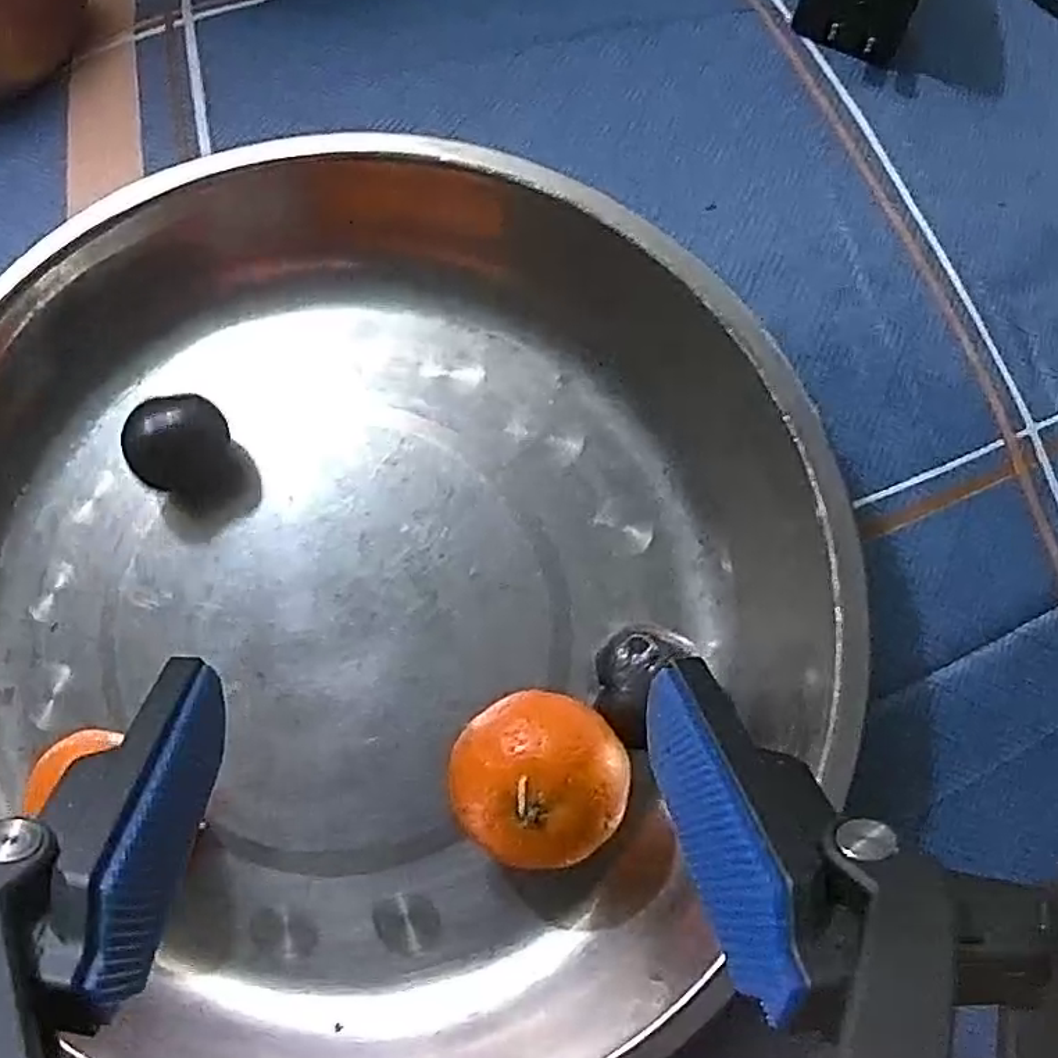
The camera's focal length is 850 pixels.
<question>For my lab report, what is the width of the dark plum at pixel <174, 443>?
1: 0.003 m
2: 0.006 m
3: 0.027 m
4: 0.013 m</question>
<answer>3</answer>
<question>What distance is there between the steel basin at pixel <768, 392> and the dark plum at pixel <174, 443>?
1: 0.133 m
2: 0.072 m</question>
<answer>1</answer>
